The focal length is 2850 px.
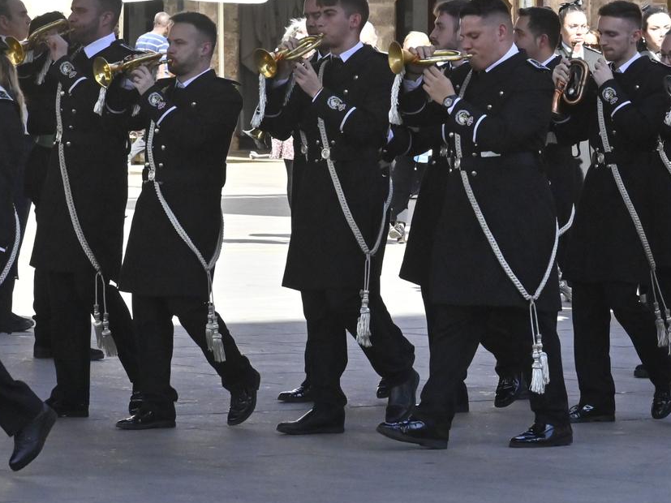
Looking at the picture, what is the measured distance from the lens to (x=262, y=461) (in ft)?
33.8

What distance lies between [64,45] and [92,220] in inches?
60.7

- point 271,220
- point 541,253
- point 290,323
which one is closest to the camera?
point 541,253

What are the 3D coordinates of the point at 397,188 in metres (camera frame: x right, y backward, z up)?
(0.34, -15.61, 0.34)

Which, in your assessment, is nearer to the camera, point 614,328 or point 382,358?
point 382,358

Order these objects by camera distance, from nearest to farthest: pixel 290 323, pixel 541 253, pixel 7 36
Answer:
pixel 541 253 < pixel 7 36 < pixel 290 323

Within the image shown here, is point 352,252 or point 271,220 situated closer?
point 352,252

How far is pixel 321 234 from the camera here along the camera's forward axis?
36.3 feet

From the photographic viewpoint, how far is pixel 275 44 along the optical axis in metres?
34.6

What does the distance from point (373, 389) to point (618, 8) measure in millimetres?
2240

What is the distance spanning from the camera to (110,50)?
11563mm

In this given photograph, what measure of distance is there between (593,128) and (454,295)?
4.16ft

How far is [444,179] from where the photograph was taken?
11.0m

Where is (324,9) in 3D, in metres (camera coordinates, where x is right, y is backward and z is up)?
(-0.04, -11.05, 0.94)

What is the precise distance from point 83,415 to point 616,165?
2.37 metres

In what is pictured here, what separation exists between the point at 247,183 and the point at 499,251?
1908 cm

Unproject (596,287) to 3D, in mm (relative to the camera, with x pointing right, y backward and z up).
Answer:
(1043, -11360, -145)

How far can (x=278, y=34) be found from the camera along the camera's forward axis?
35.7 meters

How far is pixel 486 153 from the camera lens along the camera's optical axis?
10495mm

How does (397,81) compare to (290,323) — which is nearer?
(397,81)

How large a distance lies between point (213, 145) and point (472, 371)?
2.80m

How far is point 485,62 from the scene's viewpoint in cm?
1051

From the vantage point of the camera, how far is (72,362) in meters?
11.5
